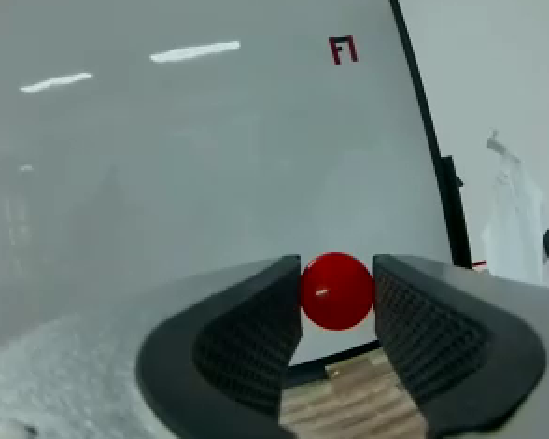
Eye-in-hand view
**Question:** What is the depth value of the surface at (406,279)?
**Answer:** approx. 8.6 cm

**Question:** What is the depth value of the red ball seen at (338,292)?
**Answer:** approx. 11.3 cm

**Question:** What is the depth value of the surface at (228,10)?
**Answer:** approx. 42.9 cm

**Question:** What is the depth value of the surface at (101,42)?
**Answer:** approx. 43.8 cm

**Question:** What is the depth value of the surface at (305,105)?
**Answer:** approx. 45.7 cm

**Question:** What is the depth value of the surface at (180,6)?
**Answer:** approx. 42.7 cm

